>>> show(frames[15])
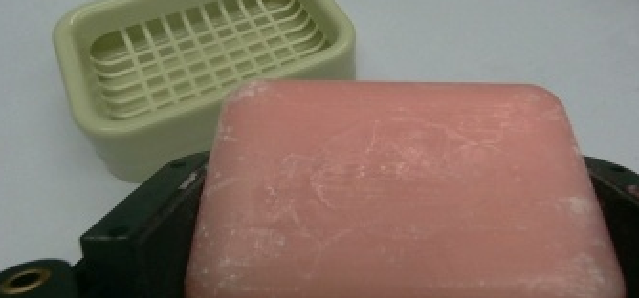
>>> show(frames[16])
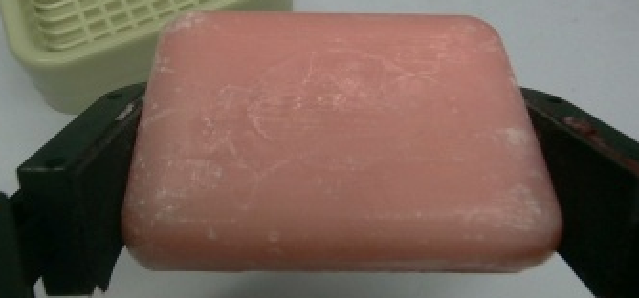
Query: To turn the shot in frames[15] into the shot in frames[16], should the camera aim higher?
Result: no
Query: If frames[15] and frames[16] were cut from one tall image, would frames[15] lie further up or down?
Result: up
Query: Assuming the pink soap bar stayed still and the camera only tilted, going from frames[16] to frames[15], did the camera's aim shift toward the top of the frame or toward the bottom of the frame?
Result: toward the top of the frame
